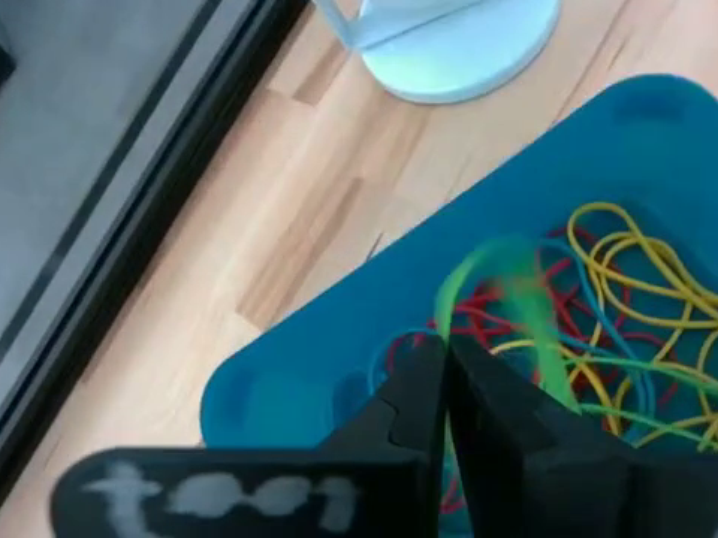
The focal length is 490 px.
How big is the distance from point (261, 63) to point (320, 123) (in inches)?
2.52

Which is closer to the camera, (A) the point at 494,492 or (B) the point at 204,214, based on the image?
(A) the point at 494,492

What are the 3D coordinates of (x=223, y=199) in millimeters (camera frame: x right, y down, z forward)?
(-76, -39, 284)

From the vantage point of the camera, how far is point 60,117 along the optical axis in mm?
2003

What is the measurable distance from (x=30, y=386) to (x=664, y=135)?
1.091ft

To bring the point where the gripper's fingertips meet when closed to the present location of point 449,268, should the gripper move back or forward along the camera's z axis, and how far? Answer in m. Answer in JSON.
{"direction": "forward", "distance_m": 0.070}

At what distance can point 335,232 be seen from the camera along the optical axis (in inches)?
9.64

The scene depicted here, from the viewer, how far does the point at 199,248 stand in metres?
0.281

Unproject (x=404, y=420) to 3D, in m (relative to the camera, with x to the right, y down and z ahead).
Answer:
(0.006, 0.021, 0.067)

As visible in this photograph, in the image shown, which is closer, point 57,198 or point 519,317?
point 519,317

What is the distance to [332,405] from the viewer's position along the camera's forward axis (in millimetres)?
208

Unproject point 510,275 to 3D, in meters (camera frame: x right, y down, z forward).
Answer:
(0.061, 0.003, 0.191)

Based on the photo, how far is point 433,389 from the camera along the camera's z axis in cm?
7.7

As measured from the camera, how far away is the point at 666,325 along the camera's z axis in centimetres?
16.1

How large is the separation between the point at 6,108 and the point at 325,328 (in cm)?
259.8

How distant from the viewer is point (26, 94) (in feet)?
7.070

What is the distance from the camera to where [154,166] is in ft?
0.956

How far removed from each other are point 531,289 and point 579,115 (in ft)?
0.232

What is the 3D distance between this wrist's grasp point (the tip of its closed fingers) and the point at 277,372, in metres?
0.090

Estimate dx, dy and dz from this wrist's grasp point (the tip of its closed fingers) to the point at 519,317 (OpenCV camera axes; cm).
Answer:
(4.2, -0.1, 7.7)

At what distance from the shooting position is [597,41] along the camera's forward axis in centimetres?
21.1

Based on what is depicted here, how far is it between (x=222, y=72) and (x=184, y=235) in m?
0.098

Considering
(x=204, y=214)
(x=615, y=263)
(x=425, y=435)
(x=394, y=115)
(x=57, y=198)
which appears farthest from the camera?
(x=57, y=198)

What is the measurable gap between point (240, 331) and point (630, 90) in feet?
0.664

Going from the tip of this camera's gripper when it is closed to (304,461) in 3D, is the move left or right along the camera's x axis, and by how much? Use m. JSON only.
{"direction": "left", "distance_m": 0.025}

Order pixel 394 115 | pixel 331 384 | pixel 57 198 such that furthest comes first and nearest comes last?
pixel 57 198
pixel 394 115
pixel 331 384

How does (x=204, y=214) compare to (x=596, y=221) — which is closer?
(x=596, y=221)
